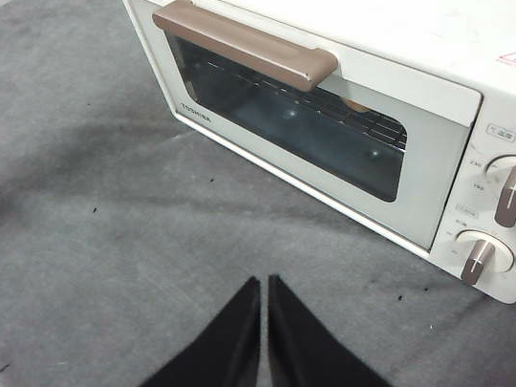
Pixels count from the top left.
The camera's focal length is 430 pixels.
Nearer to camera: the oven at [350, 74], or the bare worktop at [93, 199]? Answer: the oven
Tell me if the handle at [246, 44] would slide into a 1 centimeter opening without touching the sides. Answer: no
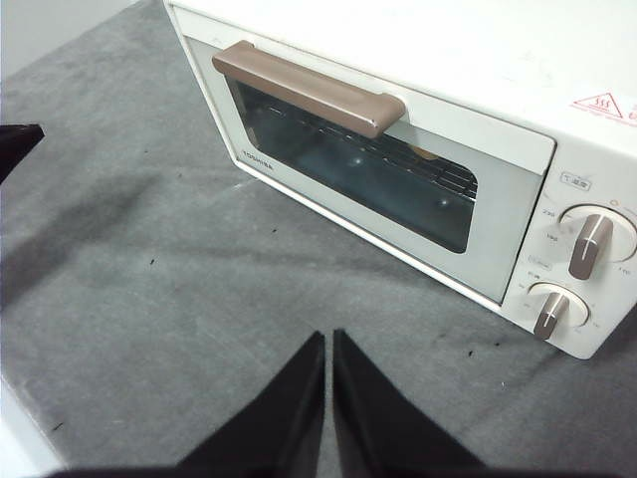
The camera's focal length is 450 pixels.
Nearer to camera: the oven at [479, 90], or the handle at [309, 88]? Answer: the oven
